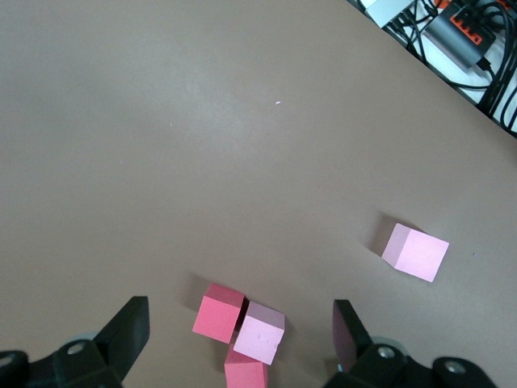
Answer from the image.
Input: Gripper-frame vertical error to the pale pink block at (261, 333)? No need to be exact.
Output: down 7 inches
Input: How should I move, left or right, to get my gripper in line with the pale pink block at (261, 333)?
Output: right
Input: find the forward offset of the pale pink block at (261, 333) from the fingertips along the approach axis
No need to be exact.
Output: roughly 12 inches
